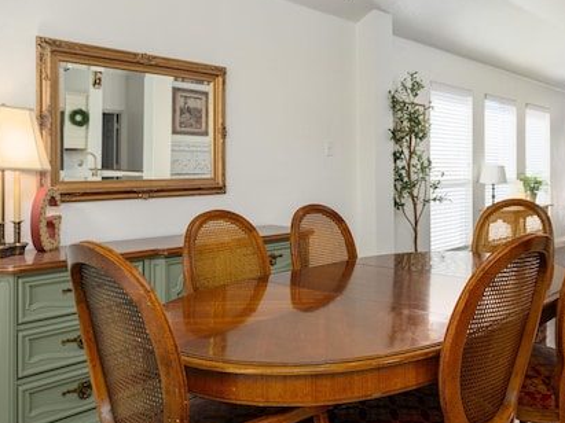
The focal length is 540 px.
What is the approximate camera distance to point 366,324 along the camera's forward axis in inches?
58.2

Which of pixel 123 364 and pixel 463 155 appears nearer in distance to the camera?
pixel 123 364

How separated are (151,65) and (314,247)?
1.51m

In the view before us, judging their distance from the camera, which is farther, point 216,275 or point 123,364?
point 216,275

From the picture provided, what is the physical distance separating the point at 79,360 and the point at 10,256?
0.56 meters

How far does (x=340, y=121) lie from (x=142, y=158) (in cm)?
176

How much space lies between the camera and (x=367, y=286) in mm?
1976

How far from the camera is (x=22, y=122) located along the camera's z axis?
2.53 metres

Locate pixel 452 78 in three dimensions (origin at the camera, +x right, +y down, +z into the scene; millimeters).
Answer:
(1918, -1494, 5834)

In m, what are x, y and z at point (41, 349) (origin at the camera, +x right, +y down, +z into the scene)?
(-1.01, 0.58, 2.44)

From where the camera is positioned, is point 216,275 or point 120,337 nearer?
point 120,337

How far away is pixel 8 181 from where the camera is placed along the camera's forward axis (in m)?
2.76

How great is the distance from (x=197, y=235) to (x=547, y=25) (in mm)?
5229

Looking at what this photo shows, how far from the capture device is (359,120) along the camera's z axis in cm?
444

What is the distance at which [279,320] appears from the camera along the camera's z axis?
156 centimetres

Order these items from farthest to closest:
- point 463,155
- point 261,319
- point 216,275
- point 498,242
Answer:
point 463,155 > point 498,242 > point 216,275 > point 261,319

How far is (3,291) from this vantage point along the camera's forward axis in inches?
91.8

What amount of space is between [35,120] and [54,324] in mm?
937

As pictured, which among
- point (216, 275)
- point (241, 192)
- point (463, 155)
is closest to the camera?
point (216, 275)

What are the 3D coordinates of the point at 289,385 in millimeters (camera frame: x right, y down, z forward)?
(18, 384, 1216)

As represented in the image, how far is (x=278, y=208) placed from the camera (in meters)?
3.95

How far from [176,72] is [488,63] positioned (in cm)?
453

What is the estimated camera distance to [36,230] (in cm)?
262
